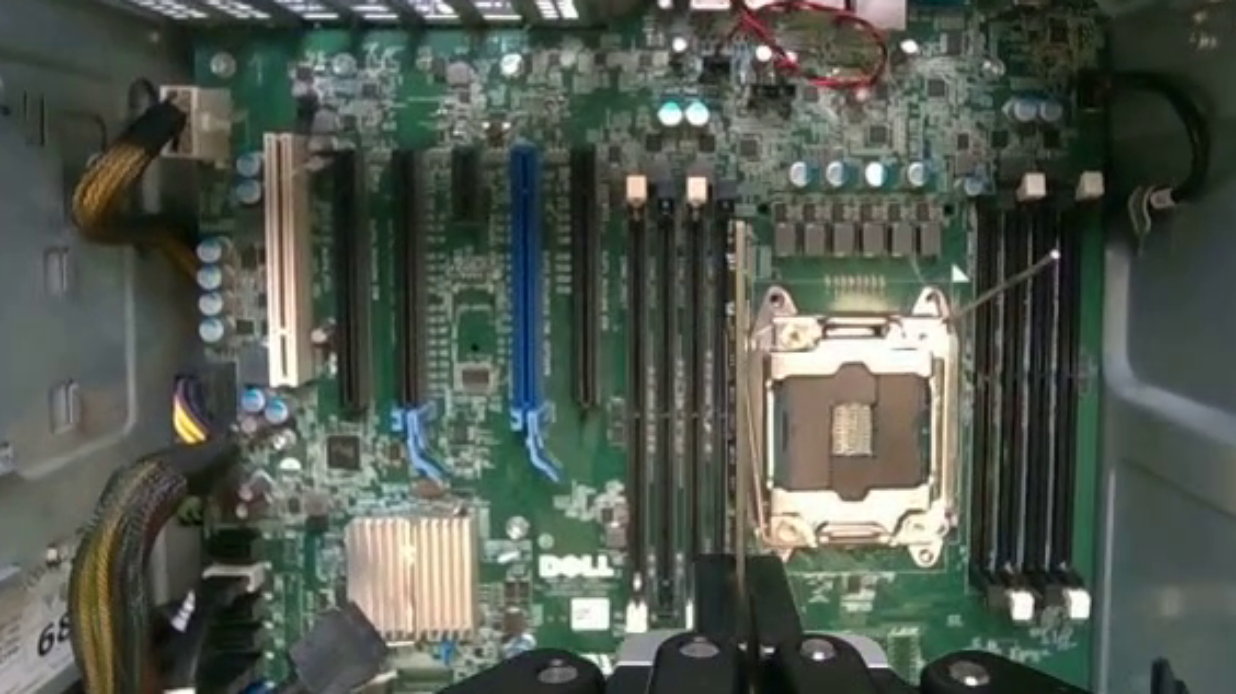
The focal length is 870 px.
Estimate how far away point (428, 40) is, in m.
0.302
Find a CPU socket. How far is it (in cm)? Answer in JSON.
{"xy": [849, 401], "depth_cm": 31.1}
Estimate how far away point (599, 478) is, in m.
0.312
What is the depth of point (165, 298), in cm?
29.2
